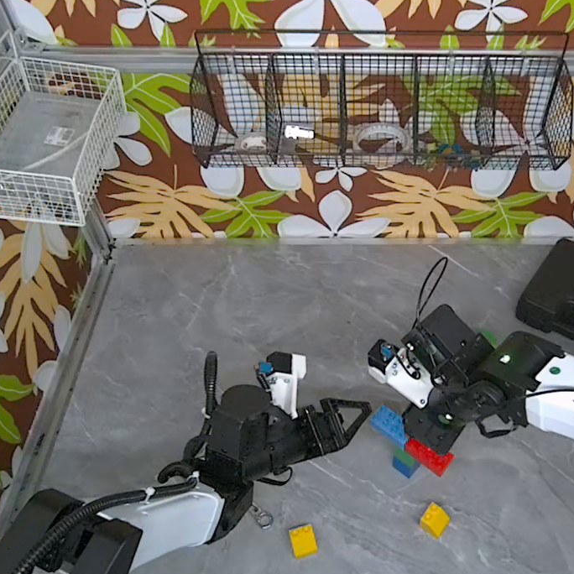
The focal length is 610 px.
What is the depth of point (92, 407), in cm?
99.9
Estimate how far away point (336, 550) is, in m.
0.859
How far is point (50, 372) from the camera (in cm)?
108.5
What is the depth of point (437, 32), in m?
0.923
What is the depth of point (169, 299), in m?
1.143
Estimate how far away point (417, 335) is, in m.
0.659
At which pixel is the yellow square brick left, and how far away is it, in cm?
(304, 539), 84.6 cm
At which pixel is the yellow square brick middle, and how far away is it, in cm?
(435, 519), 86.8 cm
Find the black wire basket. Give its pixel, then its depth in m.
(501, 101), 0.990 m
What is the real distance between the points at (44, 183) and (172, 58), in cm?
29.6
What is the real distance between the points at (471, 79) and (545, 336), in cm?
45.2
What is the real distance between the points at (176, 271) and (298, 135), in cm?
38.5
